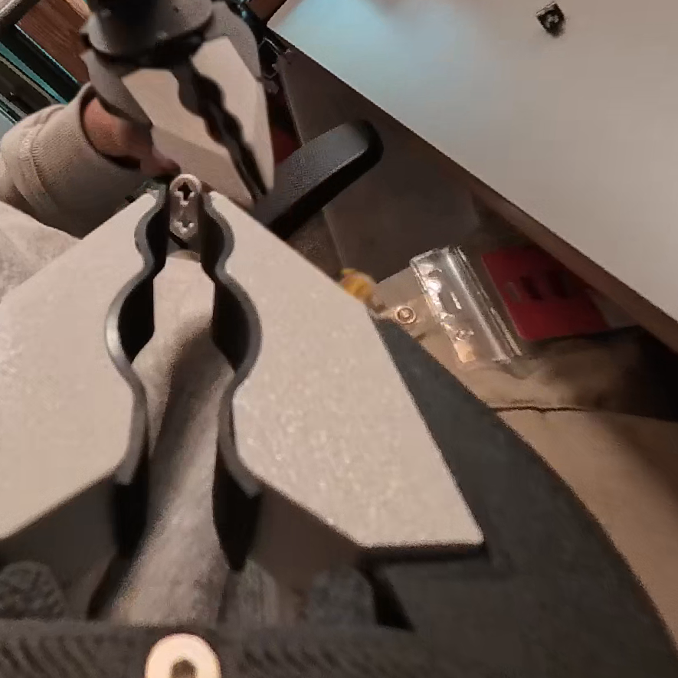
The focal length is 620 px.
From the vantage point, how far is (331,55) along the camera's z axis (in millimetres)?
458

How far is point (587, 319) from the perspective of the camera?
0.910ft

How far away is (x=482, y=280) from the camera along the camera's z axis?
1.015ft

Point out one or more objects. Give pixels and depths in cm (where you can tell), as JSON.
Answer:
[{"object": "table", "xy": [645, 150], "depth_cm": 19.1}, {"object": "clear badge holder", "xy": [458, 302]}]

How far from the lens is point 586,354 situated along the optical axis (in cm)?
26.9

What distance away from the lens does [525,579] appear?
7.1 centimetres

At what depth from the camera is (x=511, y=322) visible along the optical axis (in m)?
0.289

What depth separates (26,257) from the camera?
0.940 feet

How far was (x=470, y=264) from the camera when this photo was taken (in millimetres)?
318
